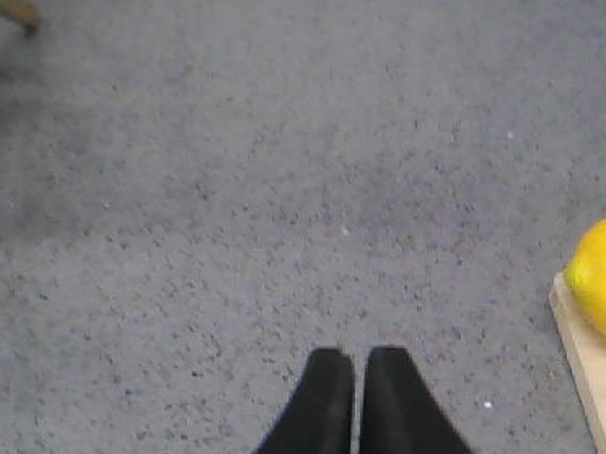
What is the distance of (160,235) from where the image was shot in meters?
0.478

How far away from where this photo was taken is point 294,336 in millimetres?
427

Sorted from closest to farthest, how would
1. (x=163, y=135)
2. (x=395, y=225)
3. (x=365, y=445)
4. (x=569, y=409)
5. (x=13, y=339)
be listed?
1. (x=365, y=445)
2. (x=569, y=409)
3. (x=13, y=339)
4. (x=395, y=225)
5. (x=163, y=135)

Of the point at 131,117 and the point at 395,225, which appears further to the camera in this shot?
the point at 131,117

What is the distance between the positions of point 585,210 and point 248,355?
0.227 meters

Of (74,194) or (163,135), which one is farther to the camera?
(163,135)

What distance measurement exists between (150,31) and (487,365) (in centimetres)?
37.8

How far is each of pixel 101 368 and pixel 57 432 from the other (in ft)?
0.120

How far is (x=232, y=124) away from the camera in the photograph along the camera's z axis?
54.9cm

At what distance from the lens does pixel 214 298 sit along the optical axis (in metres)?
0.446

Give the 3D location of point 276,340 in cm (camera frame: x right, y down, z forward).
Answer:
(-1.4, 5.9, 42.5)

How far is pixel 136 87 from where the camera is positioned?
0.579m

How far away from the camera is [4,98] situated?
1.868 ft

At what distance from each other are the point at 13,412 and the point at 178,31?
0.334 meters

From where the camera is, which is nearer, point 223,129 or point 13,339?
point 13,339

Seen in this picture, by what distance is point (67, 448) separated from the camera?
0.387 metres

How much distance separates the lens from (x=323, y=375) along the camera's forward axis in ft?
0.337

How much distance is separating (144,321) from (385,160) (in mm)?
188

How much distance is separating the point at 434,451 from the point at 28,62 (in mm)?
574

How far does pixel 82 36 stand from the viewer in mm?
623

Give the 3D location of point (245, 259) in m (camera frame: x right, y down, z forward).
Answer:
(-0.033, 0.018, 0.465)

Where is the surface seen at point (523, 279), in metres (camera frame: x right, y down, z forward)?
(0.125, 0.030, 0.451)

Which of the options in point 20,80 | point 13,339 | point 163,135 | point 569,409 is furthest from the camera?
point 20,80
